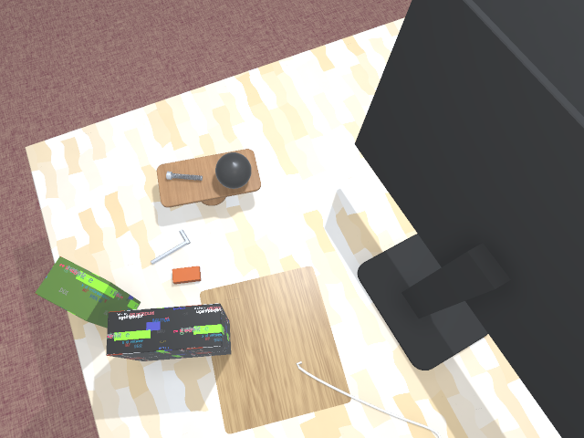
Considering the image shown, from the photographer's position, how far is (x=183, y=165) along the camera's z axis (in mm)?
806

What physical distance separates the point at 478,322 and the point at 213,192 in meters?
0.545

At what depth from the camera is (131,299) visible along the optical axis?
72.6 cm

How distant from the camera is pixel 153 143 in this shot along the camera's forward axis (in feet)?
2.948

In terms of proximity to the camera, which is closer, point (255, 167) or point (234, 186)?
point (234, 186)

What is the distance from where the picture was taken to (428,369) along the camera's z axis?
0.765 metres

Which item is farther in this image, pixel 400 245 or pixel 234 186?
pixel 400 245

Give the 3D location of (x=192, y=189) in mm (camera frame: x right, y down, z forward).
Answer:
(-188, -57, 789)

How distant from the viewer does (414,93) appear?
549mm

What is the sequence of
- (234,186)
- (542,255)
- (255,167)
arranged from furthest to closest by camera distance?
(255,167) > (234,186) > (542,255)

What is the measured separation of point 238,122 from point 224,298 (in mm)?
391

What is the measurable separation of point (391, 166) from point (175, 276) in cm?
43.3

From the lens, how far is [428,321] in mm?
795

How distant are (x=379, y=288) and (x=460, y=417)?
0.251 m

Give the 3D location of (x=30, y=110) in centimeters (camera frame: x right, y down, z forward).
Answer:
(-105.4, -43.7, 162.7)

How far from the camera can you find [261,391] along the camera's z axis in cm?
73.9

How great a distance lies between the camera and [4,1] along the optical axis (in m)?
1.818

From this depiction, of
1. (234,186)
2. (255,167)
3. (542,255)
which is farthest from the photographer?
(255,167)

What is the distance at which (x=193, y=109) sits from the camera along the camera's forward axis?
93.7cm

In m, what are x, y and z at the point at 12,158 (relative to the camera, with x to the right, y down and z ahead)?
(-1.077, -0.234, 1.547)

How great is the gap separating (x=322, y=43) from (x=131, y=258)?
140.4 centimetres

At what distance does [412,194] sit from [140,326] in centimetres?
44.8
